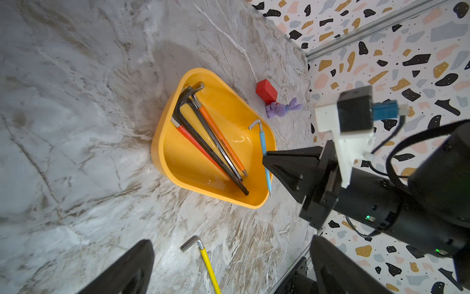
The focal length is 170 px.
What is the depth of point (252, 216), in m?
0.40
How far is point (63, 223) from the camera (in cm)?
17.8
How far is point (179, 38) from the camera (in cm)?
28.0
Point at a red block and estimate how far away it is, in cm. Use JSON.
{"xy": [266, 92], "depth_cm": 41.2}
